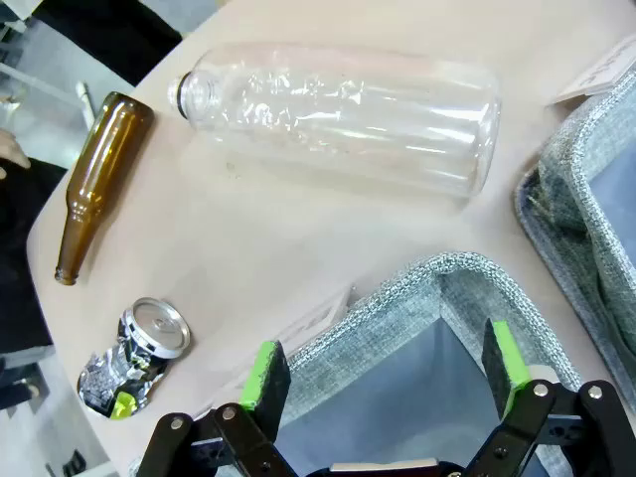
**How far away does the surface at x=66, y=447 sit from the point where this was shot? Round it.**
126 centimeters.

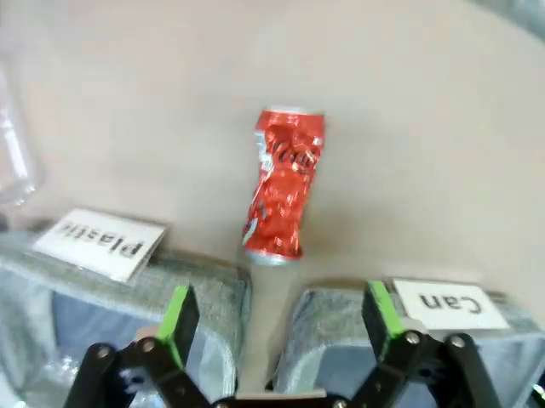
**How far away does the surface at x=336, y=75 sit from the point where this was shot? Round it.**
26 centimeters.

